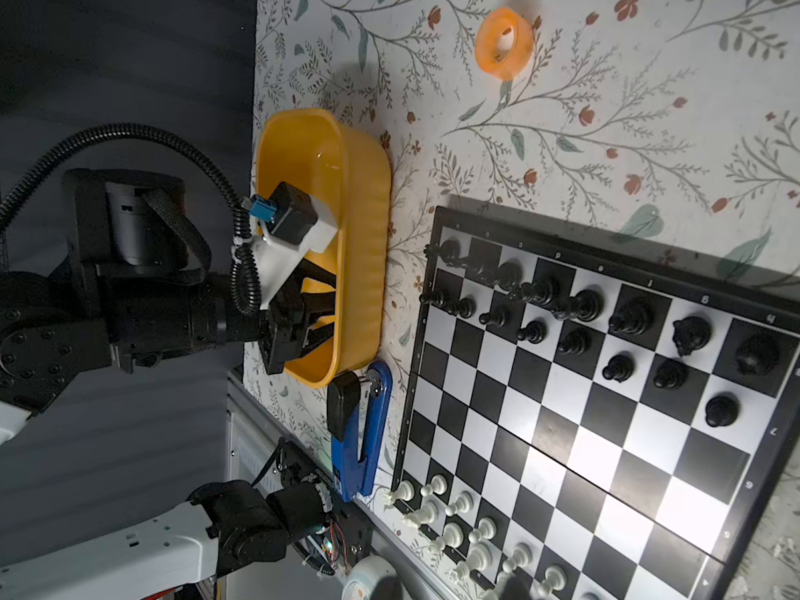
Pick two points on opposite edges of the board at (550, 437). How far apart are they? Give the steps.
Physical span ≈ 27.7 cm
Endpoints: (410, 373), (752, 529)
Span in pixels = √((752 − 410)² + (529 − 373)²) = 376 px
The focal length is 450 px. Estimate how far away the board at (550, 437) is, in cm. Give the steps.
Distance from the camera = focal length × physical span / span in pixels = 450 × 27.7 / 376 = 33.2 cm
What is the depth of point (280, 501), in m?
0.541
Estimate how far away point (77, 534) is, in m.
0.681
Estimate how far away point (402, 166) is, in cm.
42.3
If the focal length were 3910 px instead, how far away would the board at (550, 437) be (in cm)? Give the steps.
Distance from the camera = focal length × physical span / span in pixels = 3910 × 27.7 / 376 = 288.1 cm
